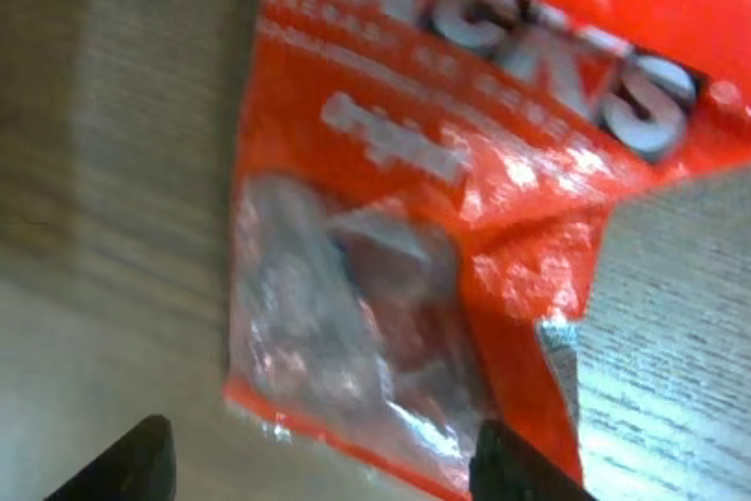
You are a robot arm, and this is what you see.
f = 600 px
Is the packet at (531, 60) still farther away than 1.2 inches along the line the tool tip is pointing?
yes
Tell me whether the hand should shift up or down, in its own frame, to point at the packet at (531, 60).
up
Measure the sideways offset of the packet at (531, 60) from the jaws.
right: 4.3 centimeters
